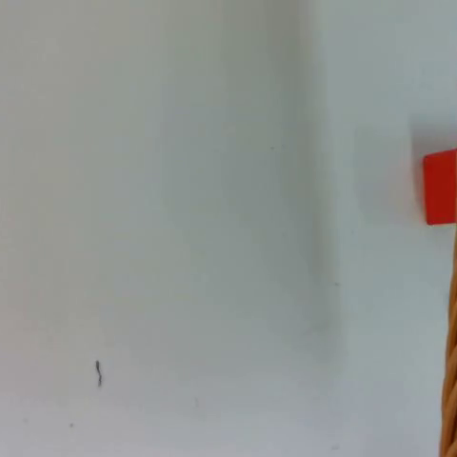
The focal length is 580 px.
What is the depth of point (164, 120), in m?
0.315
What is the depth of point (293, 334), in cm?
35.7
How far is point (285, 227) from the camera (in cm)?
35.3
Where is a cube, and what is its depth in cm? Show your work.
Position in the image: (440, 187)
Edges: (439, 151), (439, 224)
Size in pixels = 224 - 151 = 73 px
Actual size: about 4.9 cm
Depth = focal length * actual size / size in pixels = 580 * 4.9 / 73 = 38.9 cm
